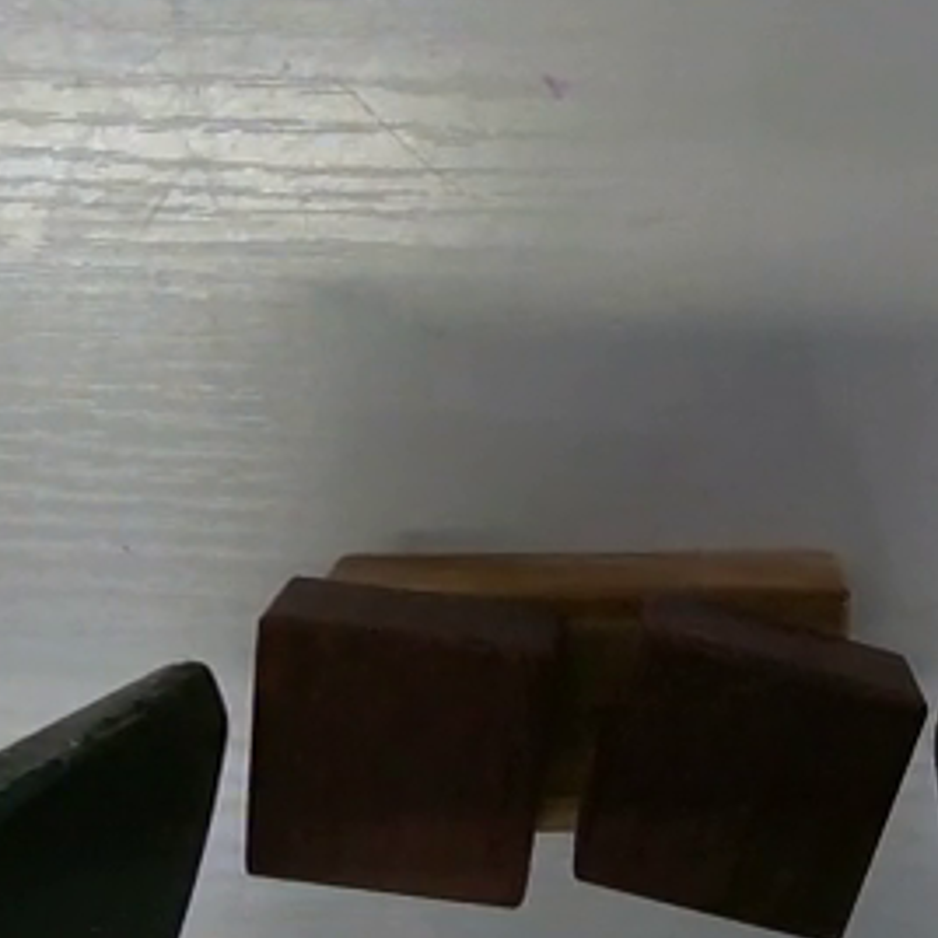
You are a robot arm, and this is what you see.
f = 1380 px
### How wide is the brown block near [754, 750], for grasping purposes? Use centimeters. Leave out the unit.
3

